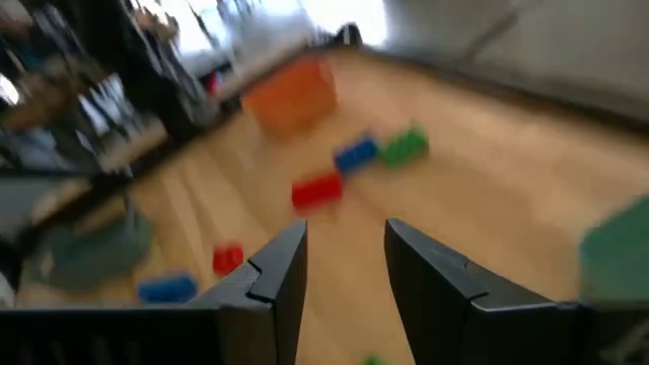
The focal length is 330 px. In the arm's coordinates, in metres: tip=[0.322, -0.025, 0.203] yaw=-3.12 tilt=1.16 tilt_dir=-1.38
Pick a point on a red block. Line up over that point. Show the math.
Red block: at (316, 191)
Going straight down, the gripper lands: below the picture
Offset right in the picture ~ -0.098 m
Offset up in the picture ~ 0.218 m
Picture right, in the arm's axes = (cos(yaw), sin(yaw)) = (cos(-3.12), sin(-3.12)) = (-1.000, -0.022)
Picture up, in the arm's axes = (-sin(yaw), cos(yaw)) = (0.022, -1.000)
Move = offset right * picture right + offset up * picture up = -0.098 * (-1.000, -0.022) + 0.218 * (0.022, -1.000) = (0.103, -0.216) m
New position = tip + move = (0.322, -0.025) + (0.103, -0.216) = (0.425, -0.241) m
Length of the move = sqrt(0.103**2 + (-0.216)**2) = 0.239 m
Lined up already (within 0.02 m)? 0.239 >= 0.02, so no
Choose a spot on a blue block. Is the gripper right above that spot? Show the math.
Blue block: at (357, 156)
Going straight down, the gripper lands: below the picture
Offset right in the picture ~ -0.042 m
Offset up in the picture ~ 0.263 m
Picture right, in the arm's axes = (cos(yaw), sin(yaw)) = (cos(-3.12), sin(-3.12)) = (-1.000, -0.022)
Picture up, in the arm's axes = (-sin(yaw), cos(yaw)) = (0.022, -1.000)
Move = offset right * picture right + offset up * picture up = -0.042 * (-1.000, -0.022) + 0.263 * (0.022, -1.000) = (0.048, -0.262) m
New position = tip + move = (0.322, -0.025) + (0.048, -0.262) = (0.370, -0.287) m
Length of the move = sqrt(0.048**2 + (-0.262)**2) = 0.266 m
Lined up (within 0.02 m)? 0.266 >= 0.02, so no
